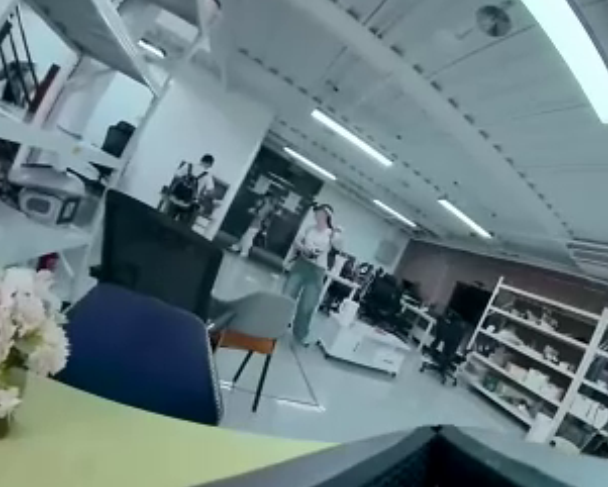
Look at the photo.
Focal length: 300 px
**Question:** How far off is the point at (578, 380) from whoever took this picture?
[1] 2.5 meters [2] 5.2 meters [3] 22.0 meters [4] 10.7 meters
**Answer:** [1]

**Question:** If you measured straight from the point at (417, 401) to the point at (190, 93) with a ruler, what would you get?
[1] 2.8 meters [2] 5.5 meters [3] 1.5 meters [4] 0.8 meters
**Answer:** [2]

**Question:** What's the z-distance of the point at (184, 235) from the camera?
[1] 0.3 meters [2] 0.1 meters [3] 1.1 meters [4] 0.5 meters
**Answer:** [3]

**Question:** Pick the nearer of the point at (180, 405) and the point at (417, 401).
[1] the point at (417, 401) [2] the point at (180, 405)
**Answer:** [2]

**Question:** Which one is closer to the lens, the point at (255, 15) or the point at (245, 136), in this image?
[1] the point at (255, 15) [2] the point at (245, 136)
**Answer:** [1]

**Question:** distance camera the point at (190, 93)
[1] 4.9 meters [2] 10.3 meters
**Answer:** [1]

